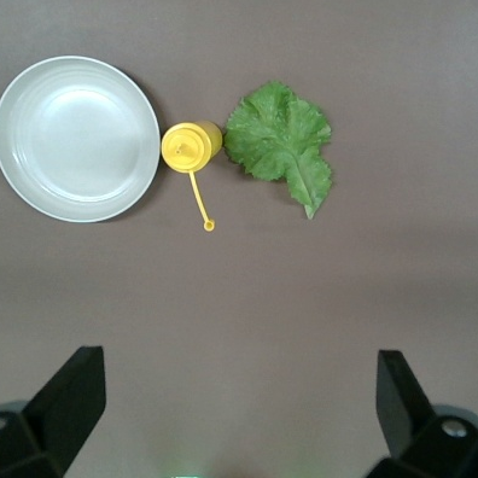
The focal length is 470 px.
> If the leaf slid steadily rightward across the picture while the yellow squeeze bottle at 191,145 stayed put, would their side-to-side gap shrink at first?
no
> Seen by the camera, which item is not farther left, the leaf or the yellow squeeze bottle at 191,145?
the leaf
